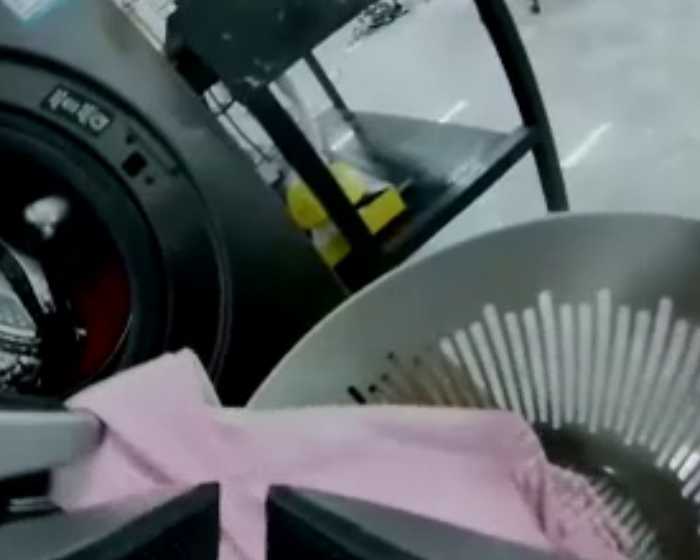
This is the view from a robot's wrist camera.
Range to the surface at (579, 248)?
approx. 0.243 m
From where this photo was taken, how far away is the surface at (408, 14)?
approx. 3.725 m
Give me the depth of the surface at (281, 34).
approx. 0.446 m
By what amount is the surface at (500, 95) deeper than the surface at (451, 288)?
approx. 1.543 m
